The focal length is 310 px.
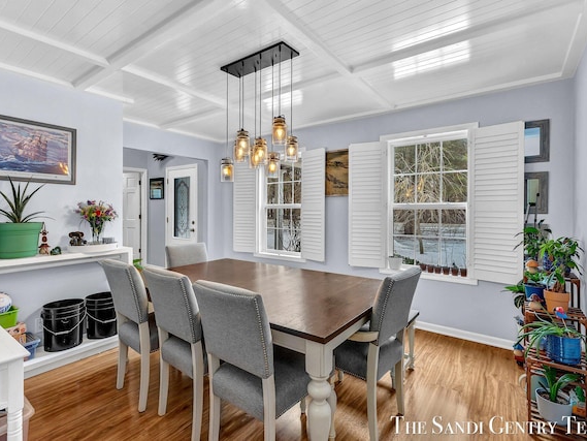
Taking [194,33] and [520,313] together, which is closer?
[194,33]

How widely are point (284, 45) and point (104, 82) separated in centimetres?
179

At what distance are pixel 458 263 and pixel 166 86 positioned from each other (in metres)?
3.37

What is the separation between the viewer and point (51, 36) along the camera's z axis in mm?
2110

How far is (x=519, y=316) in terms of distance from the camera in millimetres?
2744

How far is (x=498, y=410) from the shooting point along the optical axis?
205 cm

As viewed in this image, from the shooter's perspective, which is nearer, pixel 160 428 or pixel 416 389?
pixel 160 428

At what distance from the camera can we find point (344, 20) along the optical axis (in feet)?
6.19

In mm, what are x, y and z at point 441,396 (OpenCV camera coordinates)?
(1049, 1246, 2223)

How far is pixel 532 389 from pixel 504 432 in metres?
0.42

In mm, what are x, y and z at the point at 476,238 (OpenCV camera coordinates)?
(1777, 171, 3041)

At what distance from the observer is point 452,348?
2.97 meters

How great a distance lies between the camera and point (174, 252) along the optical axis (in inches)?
125

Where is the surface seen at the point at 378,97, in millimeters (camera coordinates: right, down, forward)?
(840, -1215, 3106)

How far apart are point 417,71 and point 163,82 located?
2177mm

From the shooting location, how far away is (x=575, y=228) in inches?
97.9

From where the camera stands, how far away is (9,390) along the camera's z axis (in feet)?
3.62

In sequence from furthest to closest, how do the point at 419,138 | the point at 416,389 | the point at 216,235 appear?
the point at 216,235
the point at 419,138
the point at 416,389

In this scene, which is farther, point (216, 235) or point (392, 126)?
point (216, 235)

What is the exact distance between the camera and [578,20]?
1.84 m

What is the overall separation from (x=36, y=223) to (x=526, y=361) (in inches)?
143

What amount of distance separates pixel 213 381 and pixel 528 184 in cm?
299

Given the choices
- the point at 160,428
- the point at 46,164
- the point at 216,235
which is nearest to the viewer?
the point at 160,428
